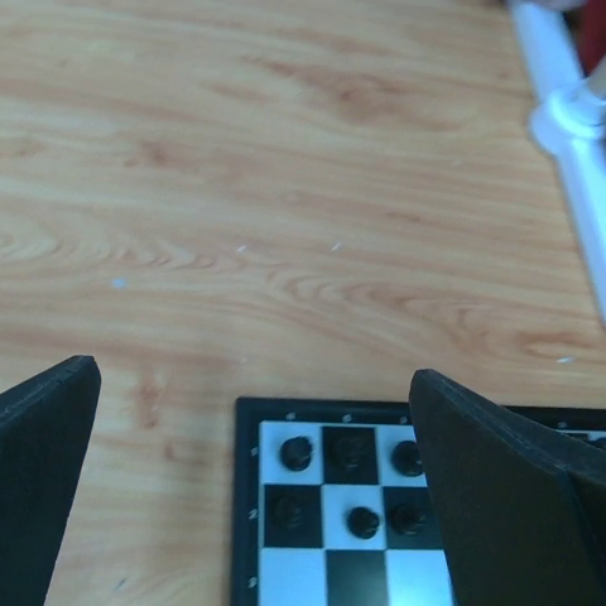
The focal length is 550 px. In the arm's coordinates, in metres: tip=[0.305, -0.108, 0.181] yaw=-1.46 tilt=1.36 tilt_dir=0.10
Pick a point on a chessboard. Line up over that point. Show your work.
Chessboard: pixel (336, 524)
Going straight down, the gripper lands at: (225, 484)
Error right in the image ≈ 0.057 m
Error up in the image ≈ -0.019 m
Image right, in the arm's axes = (cos(yaw), sin(yaw)) = (cos(-1.46), sin(-1.46)) = (0.111, -0.994)
Image up, in the arm's axes = (-sin(yaw), cos(yaw)) = (0.994, 0.111)
Move = error right × image right + error up × image up = 0.057 × (0.111, -0.994) + (-0.019) × (0.994, 0.111) = (-0.013, -0.059) m
New position = tip + move = (0.305, -0.108) + (-0.013, -0.059) = (0.292, -0.167) m
Length of the move = √((-0.013)² + (-0.059)²) = 0.060 m
Lined up before moving (within 0.02 m)? 0.060 ≥ 0.02, so no
